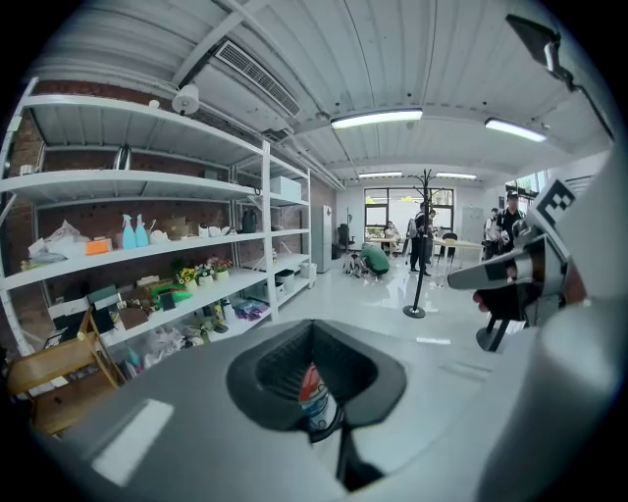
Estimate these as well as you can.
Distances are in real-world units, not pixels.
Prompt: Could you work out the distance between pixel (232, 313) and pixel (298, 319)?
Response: 0.7 meters

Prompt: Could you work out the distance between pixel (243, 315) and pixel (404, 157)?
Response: 4.6 meters

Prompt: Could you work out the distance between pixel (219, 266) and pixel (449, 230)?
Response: 7.1 meters

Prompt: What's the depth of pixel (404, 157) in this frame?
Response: 3.1 meters

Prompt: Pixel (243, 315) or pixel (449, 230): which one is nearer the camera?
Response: pixel (243, 315)

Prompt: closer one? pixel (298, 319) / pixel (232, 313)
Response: pixel (232, 313)

